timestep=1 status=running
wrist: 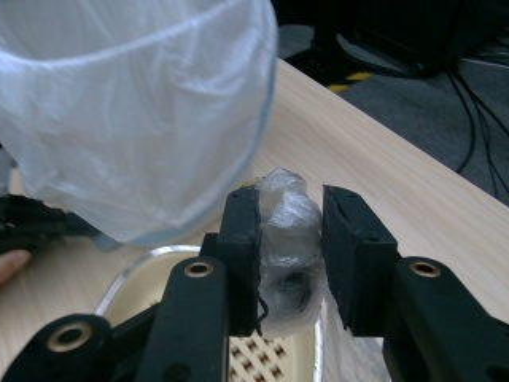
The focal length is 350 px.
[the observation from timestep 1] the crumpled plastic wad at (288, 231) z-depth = 99 millimetres
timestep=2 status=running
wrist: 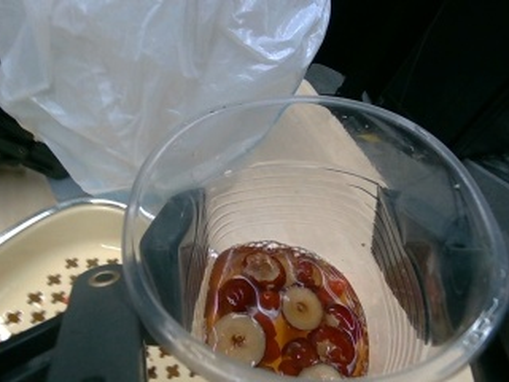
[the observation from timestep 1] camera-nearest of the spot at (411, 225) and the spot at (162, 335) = the spot at (162, 335)
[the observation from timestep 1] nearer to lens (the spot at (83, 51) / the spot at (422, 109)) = the spot at (83, 51)
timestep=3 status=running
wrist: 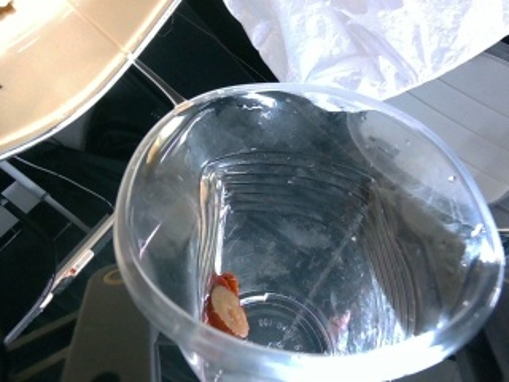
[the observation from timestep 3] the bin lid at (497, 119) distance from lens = 328 millimetres
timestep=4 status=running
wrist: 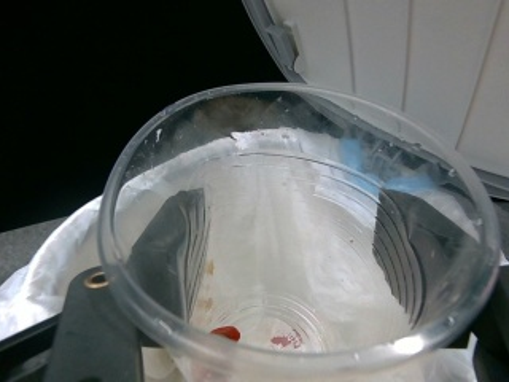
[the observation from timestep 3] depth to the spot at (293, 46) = 226 millimetres
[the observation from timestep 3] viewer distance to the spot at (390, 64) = 207 millimetres
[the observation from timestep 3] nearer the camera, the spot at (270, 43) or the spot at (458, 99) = the spot at (270, 43)
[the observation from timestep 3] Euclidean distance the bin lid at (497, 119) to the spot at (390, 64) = 195 millimetres
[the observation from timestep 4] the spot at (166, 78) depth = 854 millimetres
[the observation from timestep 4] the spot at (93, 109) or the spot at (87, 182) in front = the spot at (93, 109)
